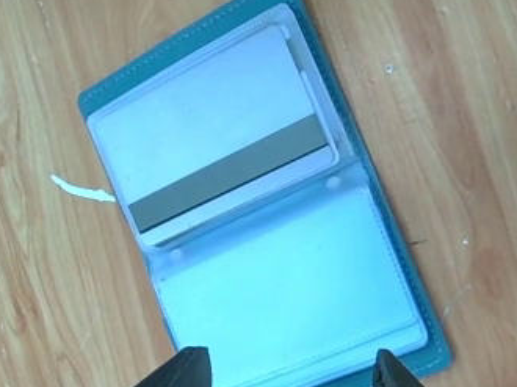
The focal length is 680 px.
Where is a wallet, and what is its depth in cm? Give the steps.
Pixel: (232, 152)
Edges: (149, 278), (378, 181)
Apparent span = √((378 - 149)² + (278 - 181)²) = 249 px
True span ≈ 10.0 cm
Distance from the camera = focal length × true span / apparent span = 680 × 10.0 / 249 = 27.3 cm
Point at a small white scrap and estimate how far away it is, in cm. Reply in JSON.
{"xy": [94, 193], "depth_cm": 28.9}
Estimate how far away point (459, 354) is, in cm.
24.8
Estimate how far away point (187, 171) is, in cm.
26.0
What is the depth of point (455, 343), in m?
0.25
